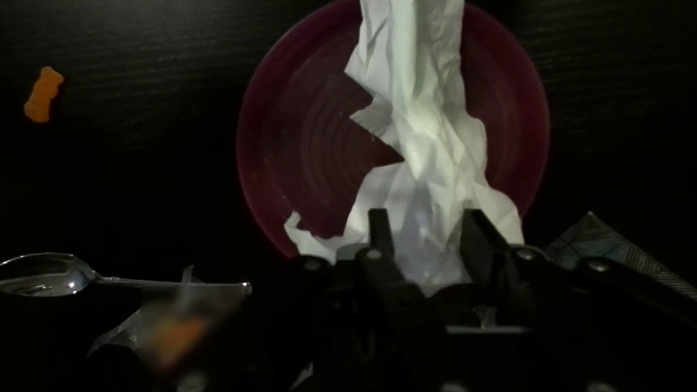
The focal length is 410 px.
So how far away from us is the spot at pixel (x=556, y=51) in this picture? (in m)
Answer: I'd say 0.247m.
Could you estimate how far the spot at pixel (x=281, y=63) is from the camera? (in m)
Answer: That's 0.234m.
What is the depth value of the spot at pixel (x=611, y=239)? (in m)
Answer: Close to 0.250m.
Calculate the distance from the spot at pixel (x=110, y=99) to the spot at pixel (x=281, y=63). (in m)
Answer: It's about 0.105m.
